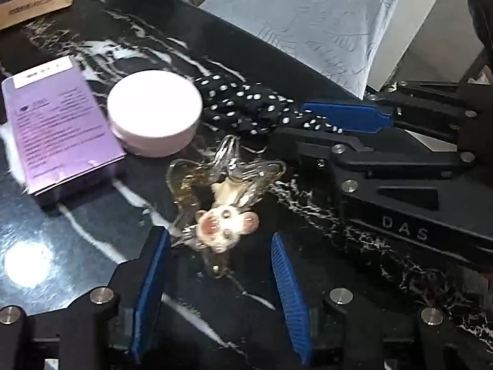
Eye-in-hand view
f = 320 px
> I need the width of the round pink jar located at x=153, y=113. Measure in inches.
about 1.9 in
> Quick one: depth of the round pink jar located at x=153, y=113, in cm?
about 15.7 cm
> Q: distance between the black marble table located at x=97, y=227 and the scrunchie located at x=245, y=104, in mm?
about 104 mm
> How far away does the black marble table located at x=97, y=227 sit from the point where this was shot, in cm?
about 13.7 cm
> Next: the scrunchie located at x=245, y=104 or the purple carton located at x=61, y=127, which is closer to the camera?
the purple carton
